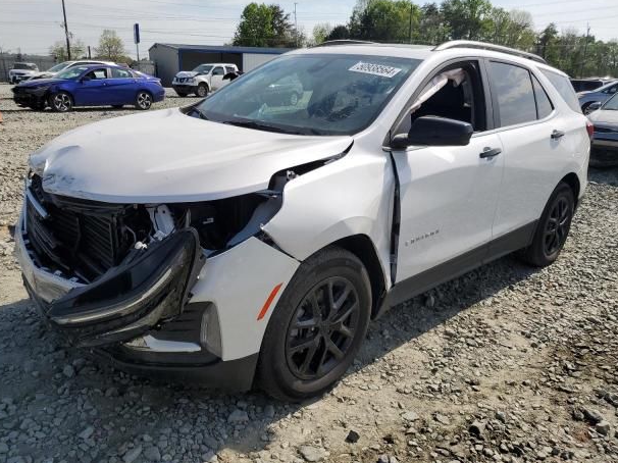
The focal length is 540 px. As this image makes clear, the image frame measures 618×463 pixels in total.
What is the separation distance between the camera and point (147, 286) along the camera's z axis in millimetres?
2092

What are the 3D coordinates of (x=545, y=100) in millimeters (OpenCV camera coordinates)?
(1962, -1089, 4472)

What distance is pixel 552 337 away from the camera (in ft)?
12.5

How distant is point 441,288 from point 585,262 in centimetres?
179

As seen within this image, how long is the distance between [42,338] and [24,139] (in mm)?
8385

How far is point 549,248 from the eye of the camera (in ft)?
16.1

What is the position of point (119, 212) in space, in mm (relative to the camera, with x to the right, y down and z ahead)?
(-812, -81, 2323)

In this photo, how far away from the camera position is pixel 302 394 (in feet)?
9.17

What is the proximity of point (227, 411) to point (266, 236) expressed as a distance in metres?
1.04

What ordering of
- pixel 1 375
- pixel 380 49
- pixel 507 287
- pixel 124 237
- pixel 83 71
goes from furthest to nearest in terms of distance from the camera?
pixel 83 71, pixel 507 287, pixel 380 49, pixel 1 375, pixel 124 237

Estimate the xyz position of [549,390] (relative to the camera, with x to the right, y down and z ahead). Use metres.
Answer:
(1.41, 0.93, 3.16)

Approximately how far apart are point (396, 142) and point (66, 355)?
2.24 metres

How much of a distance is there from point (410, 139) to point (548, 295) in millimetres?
2362

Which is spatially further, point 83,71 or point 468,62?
point 83,71

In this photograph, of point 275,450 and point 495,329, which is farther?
point 495,329

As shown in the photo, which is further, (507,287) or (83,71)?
(83,71)

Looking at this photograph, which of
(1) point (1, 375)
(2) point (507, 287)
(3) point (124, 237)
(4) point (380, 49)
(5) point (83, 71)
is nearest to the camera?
(3) point (124, 237)

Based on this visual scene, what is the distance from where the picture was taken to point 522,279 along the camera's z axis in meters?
4.75

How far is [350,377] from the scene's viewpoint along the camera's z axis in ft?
10.3

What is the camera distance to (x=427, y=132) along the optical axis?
2.86m

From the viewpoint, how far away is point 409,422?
2.82 metres

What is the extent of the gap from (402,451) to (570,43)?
84.3m

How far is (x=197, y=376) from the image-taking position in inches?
93.8
